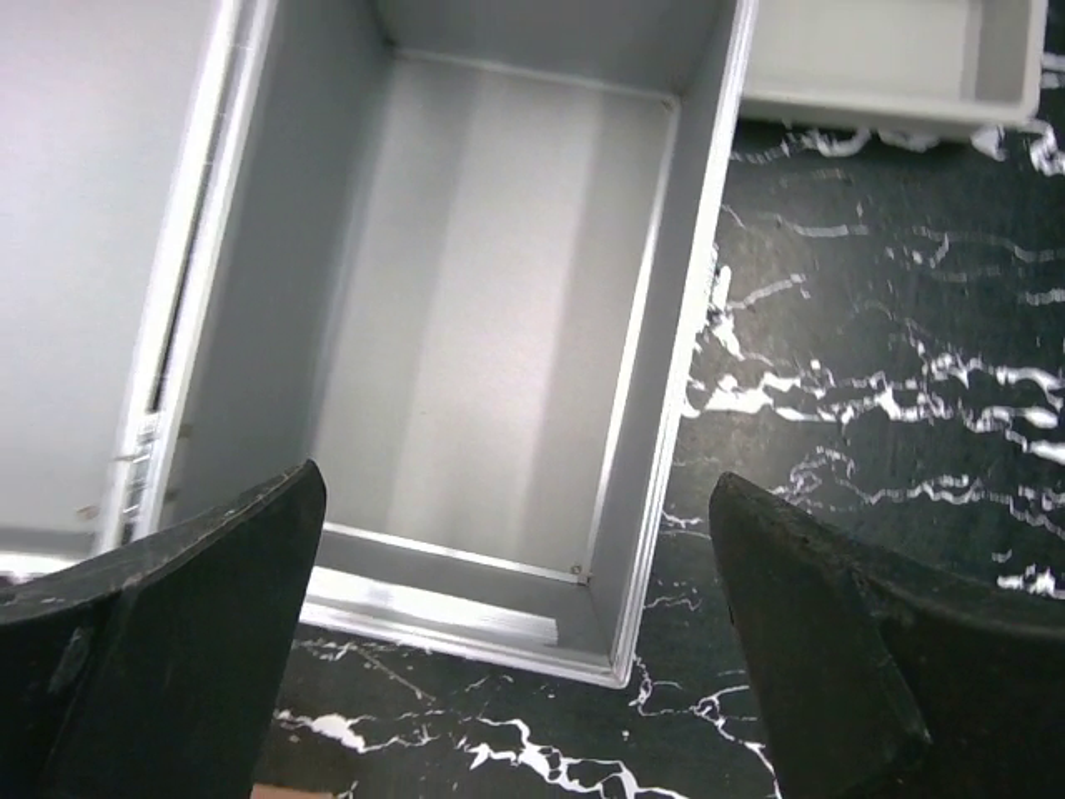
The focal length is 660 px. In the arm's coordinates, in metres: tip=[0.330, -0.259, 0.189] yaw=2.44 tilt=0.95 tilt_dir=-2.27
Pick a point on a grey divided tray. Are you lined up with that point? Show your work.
Grey divided tray: at (445, 257)
Where the gripper would land if lowered vertically: (521, 470)
Error right in the image ≈ -0.039 m
Error up in the image ≈ 0.103 m
Image right, in the arm's axes = (cos(yaw), sin(yaw)) = (cos(2.44), sin(2.44)) = (-0.764, 0.645)
Image up, in the arm's axes = (-sin(yaw), cos(yaw)) = (-0.645, -0.764)
Move = error right × image right + error up × image up = -0.039 × (-0.764, 0.645) + 0.103 × (-0.645, -0.764) = (-0.037, -0.104) m
Target = tip + move = (0.330, -0.259) + (-0.037, -0.104) = (0.293, -0.363) m
Length of the move = √((-0.037)² + (-0.104)²) = 0.110 m
Lined up (within 0.02 m)? 0.110 ≥ 0.02, so no
